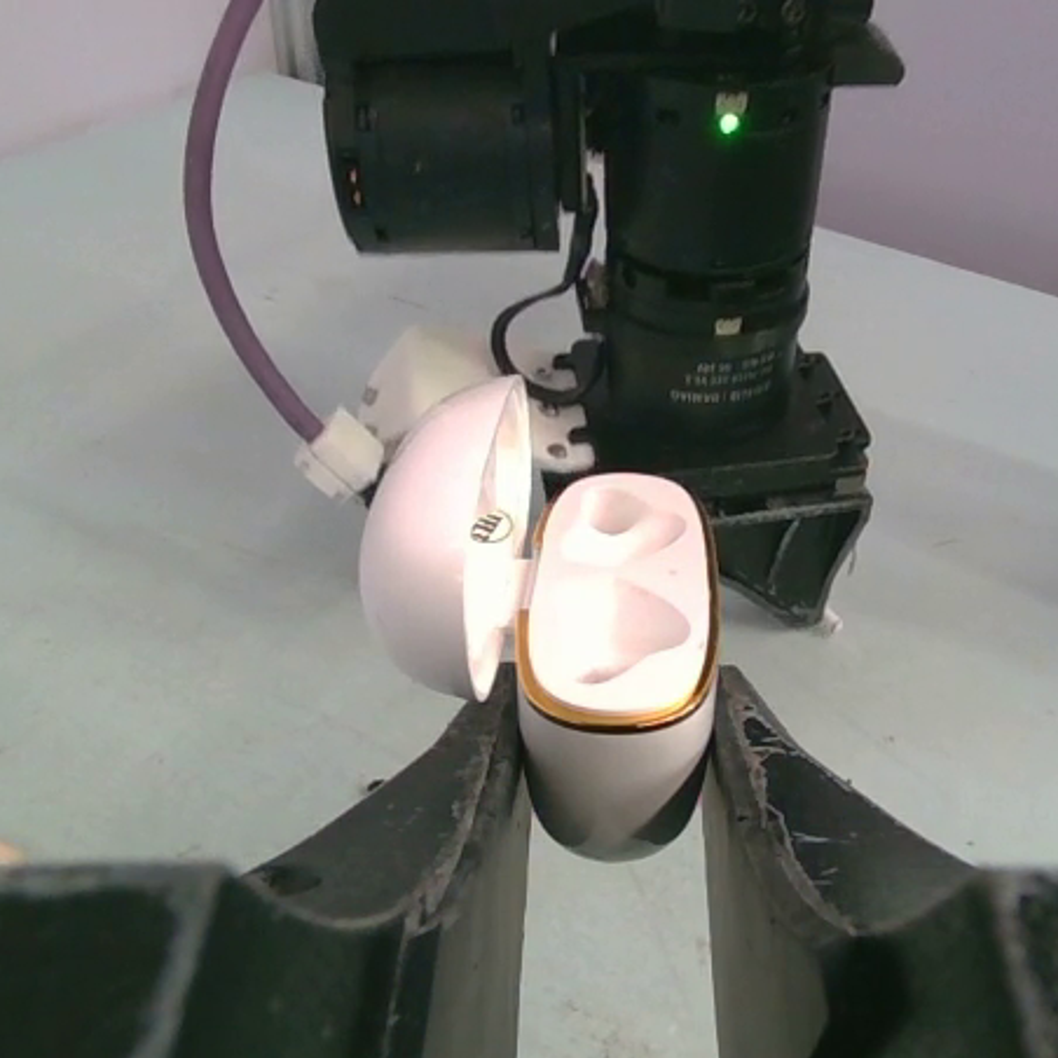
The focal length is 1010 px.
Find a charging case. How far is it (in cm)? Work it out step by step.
Location: (598, 602)
Endpoints: (412, 434), (704, 757)
Apparent size = sqrt((704 - 412)^2 + (757 - 434)^2) = 435 px
Real size ≈ 4.8 cm
Depth = focal length * real size / apparent size = 1010 * 4.8 / 435 = 11.1 cm
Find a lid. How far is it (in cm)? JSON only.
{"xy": [452, 492], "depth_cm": 10.6}
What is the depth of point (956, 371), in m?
0.55
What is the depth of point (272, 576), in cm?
38.1
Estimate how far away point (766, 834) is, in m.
0.09
